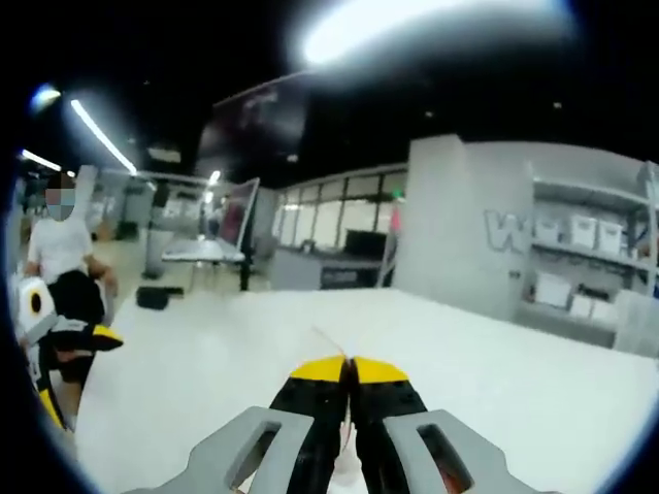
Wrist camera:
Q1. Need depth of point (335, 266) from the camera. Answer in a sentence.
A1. The z-distance from the camera to point (335, 266) is 252cm.

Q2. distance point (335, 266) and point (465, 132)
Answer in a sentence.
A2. Measured point to point, point (335, 266) and point (465, 132) are 261cm apart.

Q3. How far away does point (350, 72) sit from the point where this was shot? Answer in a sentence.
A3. The depth of point (350, 72) is 201cm.

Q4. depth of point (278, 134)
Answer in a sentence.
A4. Point (278, 134) is at a depth of 60cm.

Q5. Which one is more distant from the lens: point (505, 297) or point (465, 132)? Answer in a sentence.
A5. Of the two, point (505, 297) and point (465, 132), the farther is point (465, 132).

